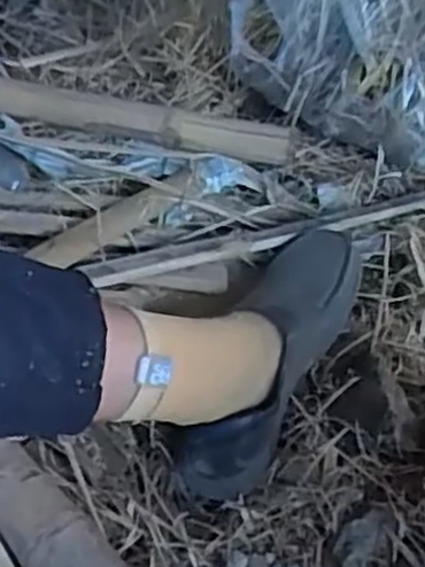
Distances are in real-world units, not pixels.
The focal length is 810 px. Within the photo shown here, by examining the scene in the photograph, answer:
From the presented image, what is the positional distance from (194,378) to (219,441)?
57 millimetres

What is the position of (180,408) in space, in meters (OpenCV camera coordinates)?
(-0.023, 0.095, 0.621)

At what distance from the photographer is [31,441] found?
25.25 inches

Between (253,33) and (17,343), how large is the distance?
54.2 cm

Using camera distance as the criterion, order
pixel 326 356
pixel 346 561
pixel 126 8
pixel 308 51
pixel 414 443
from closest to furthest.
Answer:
pixel 346 561 < pixel 414 443 < pixel 326 356 < pixel 308 51 < pixel 126 8

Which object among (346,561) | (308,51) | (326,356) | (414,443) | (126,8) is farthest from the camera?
(126,8)

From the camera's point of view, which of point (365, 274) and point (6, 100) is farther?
point (6, 100)

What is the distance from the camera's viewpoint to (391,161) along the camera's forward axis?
2.936 feet

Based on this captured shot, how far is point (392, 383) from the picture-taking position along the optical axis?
72.4cm

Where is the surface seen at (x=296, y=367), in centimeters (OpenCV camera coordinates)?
(7.3, 7.3, 69.6)

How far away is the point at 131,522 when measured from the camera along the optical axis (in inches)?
24.23

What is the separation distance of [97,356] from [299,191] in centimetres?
40.1

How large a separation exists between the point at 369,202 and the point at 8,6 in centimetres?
64.1

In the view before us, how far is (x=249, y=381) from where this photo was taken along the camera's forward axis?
63.0cm

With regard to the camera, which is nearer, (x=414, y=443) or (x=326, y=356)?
(x=414, y=443)

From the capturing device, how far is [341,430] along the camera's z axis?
0.680 metres

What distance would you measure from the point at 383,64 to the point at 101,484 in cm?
51.1

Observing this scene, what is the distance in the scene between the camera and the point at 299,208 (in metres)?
0.863

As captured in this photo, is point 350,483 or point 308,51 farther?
point 308,51

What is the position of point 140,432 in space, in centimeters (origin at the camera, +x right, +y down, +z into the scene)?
(-5.9, 12.4, 68.3)

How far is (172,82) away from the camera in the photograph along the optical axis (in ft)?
3.230

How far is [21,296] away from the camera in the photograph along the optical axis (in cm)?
52.3

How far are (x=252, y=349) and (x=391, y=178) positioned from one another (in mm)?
325
